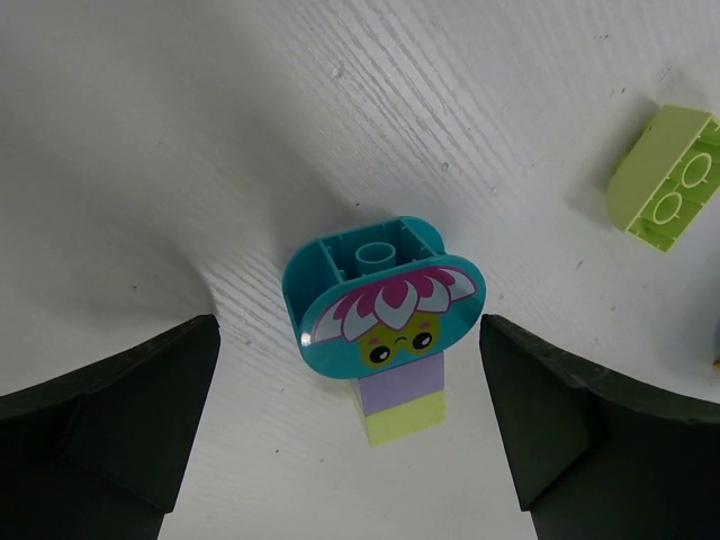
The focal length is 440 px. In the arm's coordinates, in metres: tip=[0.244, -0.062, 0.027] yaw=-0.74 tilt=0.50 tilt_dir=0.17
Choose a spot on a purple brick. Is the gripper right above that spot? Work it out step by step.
Purple brick: at (388, 388)
Spot straight below the gripper: (346, 324)
Offset right in the picture ≈ 0.011 m
Offset up in the picture ≈ -0.022 m
Picture right, in the arm's axes = (cos(yaw), sin(yaw)) = (cos(-0.74), sin(-0.74)) = (0.738, -0.674)
Picture up, in the arm's axes = (-sin(yaw), cos(yaw)) = (0.674, 0.738)
Move = offset right × picture right + offset up × picture up = 0.011 × (0.738, -0.674) + (-0.022) × (0.674, 0.738) = (-0.007, -0.024) m
Goal = tip + move = (0.244, -0.062) + (-0.007, -0.024) = (0.237, -0.086) m
Distance to move = √((-0.007)² + (-0.024)²) = 0.025 m
Lined up (within 0.02 m)? 0.025 ≥ 0.02, so no
